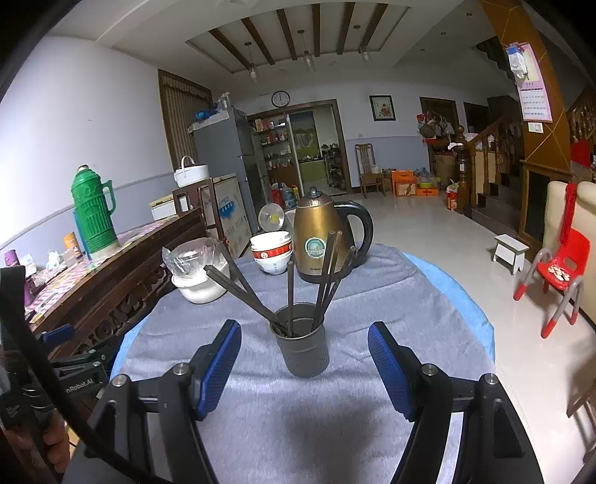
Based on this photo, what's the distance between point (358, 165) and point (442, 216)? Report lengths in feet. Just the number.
7.7
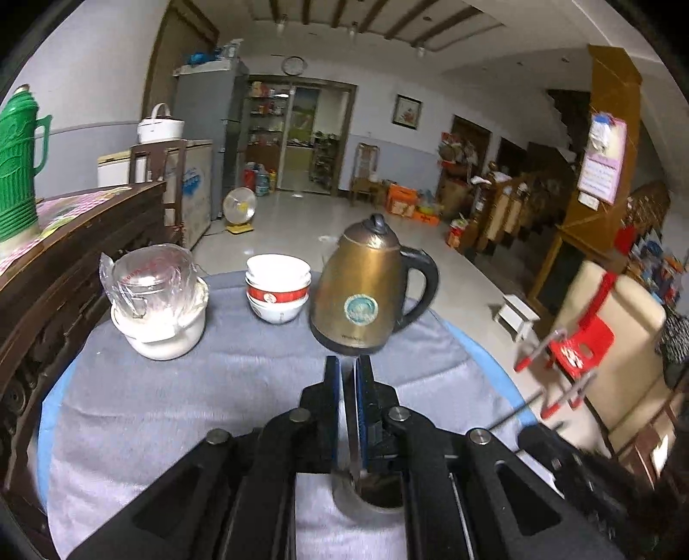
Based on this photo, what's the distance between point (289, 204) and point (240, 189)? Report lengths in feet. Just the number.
4.5
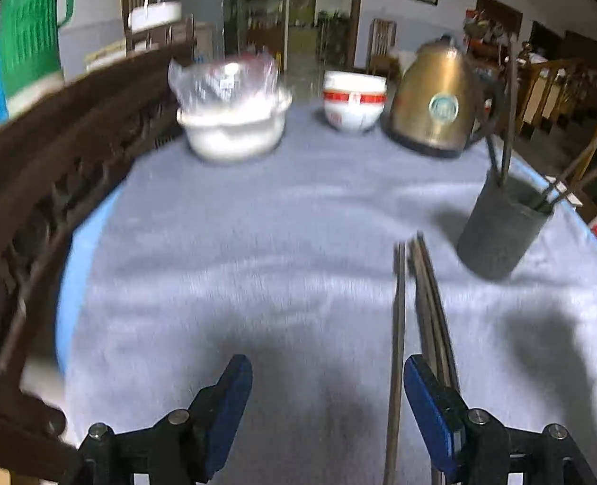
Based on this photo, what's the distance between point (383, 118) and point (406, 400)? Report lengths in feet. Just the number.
1.9
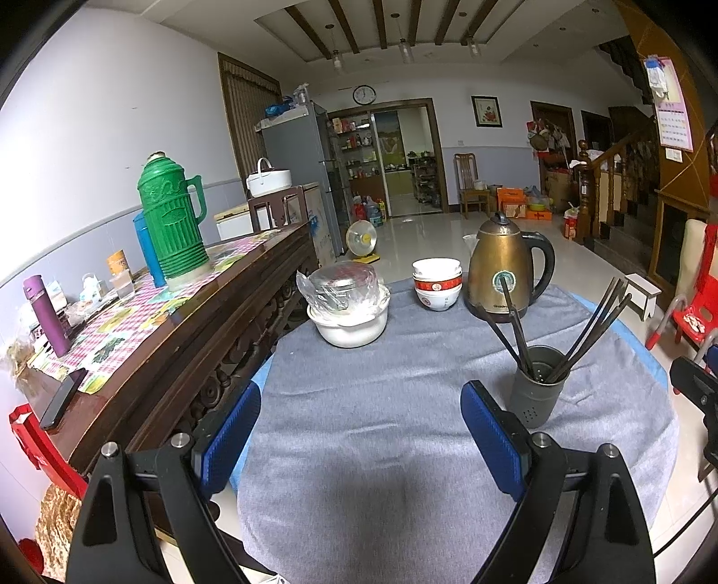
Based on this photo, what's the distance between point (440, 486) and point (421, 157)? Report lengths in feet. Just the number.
17.0
